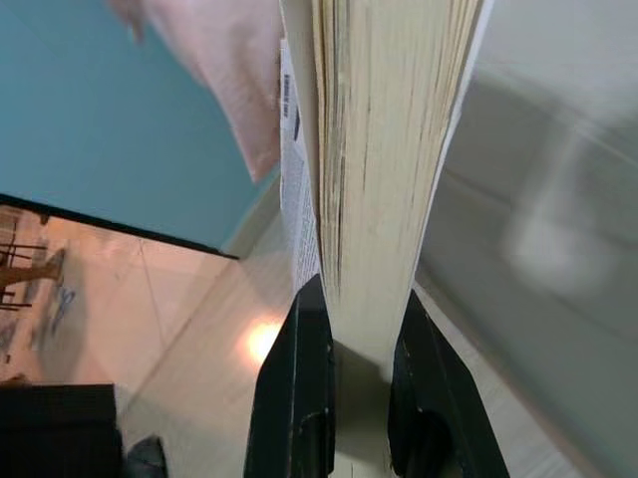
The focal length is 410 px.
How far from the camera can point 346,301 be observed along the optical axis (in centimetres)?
6.9

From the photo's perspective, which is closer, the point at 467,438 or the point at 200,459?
the point at 467,438

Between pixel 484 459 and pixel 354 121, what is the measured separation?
0.178ft

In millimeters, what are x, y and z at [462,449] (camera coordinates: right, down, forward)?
(22, 32, 61)

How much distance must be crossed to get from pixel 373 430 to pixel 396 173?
0.167 feet

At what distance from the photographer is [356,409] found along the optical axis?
7.8cm

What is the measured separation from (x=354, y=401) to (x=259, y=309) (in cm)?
90.4

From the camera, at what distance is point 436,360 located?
70 millimetres

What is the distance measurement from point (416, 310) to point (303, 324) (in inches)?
0.86

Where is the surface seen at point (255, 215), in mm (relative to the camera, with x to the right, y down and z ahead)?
(-148, -45, 1009)

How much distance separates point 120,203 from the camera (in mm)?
830

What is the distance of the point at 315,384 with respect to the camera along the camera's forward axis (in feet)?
0.213

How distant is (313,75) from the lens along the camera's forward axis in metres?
0.061

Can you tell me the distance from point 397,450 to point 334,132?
5.6 cm

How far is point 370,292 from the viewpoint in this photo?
6.9cm

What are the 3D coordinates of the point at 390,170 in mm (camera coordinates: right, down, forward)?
(12, -10, 63)

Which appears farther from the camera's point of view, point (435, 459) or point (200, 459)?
point (200, 459)

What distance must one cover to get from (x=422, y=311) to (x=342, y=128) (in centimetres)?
3.8

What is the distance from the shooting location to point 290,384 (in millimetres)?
65

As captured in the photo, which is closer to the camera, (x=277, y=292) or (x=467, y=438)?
(x=467, y=438)

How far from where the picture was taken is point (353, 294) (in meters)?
0.069
